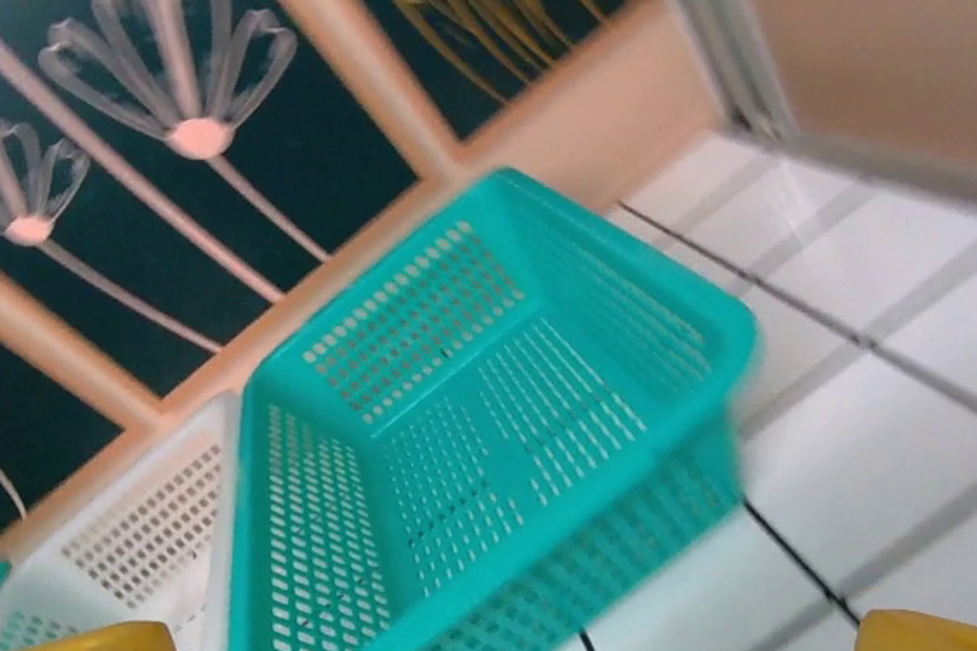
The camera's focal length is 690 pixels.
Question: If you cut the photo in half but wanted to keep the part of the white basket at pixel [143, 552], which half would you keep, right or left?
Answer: left

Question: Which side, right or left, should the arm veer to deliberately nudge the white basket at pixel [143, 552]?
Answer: left

